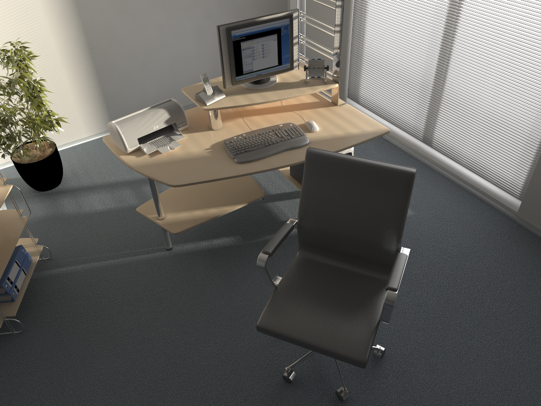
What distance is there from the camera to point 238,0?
4.30m

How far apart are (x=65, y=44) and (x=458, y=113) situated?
10.0 ft

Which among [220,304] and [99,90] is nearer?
[220,304]

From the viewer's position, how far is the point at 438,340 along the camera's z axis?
8.27 feet

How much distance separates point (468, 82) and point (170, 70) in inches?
101

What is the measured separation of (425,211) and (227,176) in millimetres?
1569

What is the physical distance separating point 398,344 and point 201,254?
134cm

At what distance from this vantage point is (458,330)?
2.56 metres

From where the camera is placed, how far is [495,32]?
9.53 feet

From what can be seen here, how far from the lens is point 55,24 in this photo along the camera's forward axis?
360cm

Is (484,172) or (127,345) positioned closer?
(127,345)

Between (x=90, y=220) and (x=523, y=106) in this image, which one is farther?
(x=90, y=220)

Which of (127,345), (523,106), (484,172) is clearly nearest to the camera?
(127,345)

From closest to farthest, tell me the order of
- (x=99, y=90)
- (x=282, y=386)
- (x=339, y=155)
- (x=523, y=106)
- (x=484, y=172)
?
(x=339, y=155) < (x=282, y=386) < (x=523, y=106) < (x=484, y=172) < (x=99, y=90)

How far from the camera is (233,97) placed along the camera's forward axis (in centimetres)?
286

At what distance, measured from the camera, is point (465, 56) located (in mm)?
3163

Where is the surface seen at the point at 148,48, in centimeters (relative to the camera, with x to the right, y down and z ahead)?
(-106, -135, 409)

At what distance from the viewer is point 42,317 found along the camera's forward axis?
2.75 metres

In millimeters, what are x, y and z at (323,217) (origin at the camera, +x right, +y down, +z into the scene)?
(243, 65, 2165)

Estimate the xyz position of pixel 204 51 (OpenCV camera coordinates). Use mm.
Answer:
(-616, -1423, 4390)

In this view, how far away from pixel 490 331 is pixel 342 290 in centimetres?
100

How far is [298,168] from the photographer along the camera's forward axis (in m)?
3.32

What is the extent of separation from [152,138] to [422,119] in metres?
2.14
